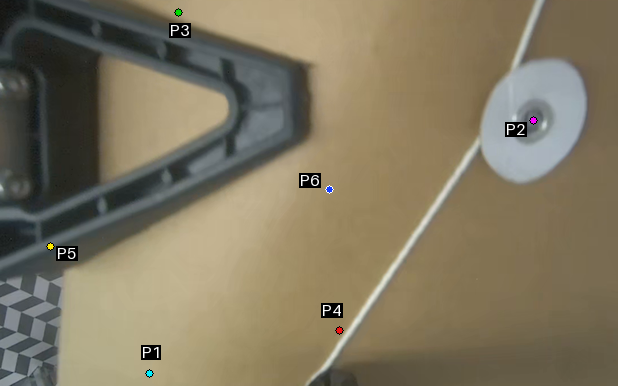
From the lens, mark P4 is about ninety-two millimetres away.
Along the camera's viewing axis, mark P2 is seventy-four millimetres out.
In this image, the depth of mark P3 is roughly eighty-four millimetres.
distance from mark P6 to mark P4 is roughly thirty-two millimetres
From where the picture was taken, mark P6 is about eighty-four millimetres away.
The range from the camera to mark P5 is eighty-five millimetres.
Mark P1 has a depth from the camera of ninety-seven millimetres.
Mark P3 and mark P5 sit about fifty-seven millimetres from each other.
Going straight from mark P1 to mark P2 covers one hundred three millimetres.
